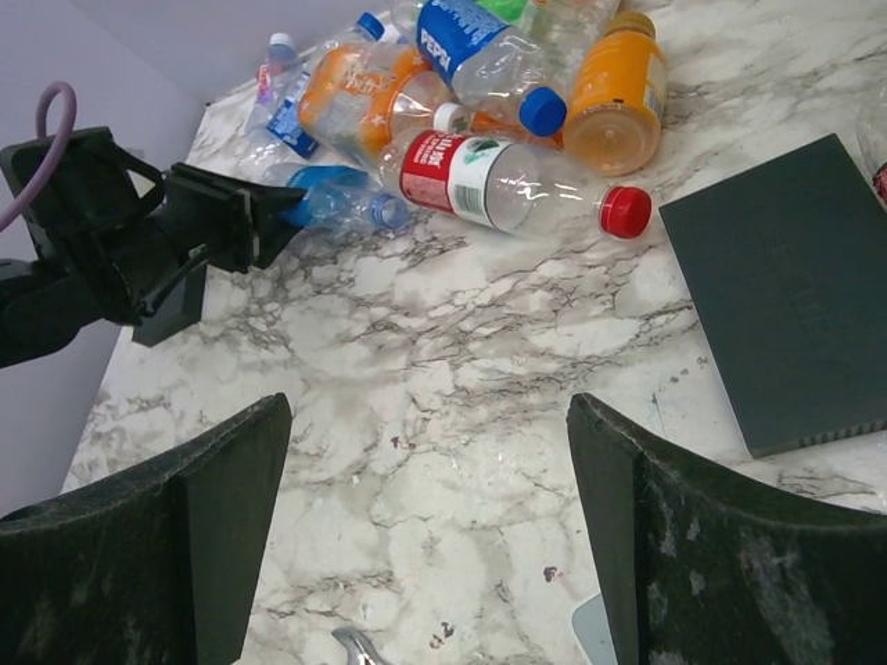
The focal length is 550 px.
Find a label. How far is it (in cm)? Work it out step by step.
Position in the image: (448, 166)
Edges: (445, 211), (460, 136)
Size in pixels = sqrt((460 - 445)^2 + (211 - 136)^2) = 76 px
Physical size: about 5.6 cm
Depth = focal length * physical size / size in pixels = 550 * 5.6 / 76 = 40.5 cm
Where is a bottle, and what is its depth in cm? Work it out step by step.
Position in the image: (617, 104)
Edges: (575, 83), (663, 103)
Size in pixels = sqrt((663 - 575)^2 + (103 - 83)^2) = 90 px
Physical size: about 5.9 cm
Depth = focal length * physical size / size in pixels = 550 * 5.9 / 90 = 36.1 cm
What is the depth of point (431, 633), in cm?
34.9
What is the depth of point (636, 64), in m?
0.35
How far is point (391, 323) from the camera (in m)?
0.47
